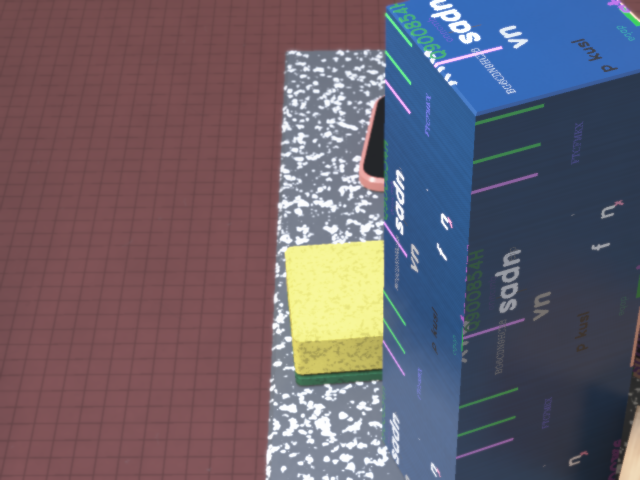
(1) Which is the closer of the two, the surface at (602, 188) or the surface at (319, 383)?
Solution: the surface at (602, 188)
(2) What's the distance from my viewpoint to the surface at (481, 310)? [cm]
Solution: 51.2 cm
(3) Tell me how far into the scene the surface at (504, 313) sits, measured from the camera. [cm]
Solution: 51.7 cm
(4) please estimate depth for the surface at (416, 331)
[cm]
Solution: 56.1 cm
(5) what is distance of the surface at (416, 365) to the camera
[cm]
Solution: 57.1 cm
